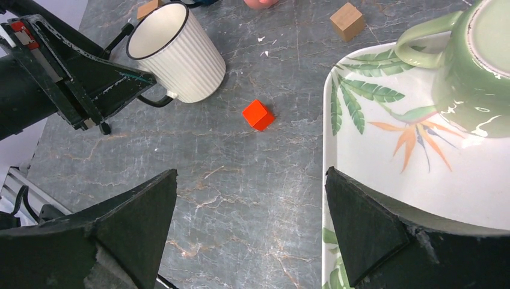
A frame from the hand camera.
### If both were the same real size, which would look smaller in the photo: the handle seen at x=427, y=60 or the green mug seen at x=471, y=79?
the handle

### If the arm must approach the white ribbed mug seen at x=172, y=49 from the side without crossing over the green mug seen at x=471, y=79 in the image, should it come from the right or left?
left

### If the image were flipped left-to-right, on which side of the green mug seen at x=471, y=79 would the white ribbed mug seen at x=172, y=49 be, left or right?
right

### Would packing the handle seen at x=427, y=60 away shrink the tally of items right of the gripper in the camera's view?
yes

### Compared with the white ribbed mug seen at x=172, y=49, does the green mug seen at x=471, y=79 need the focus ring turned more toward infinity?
no

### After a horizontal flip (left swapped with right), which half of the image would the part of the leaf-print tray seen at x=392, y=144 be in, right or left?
left

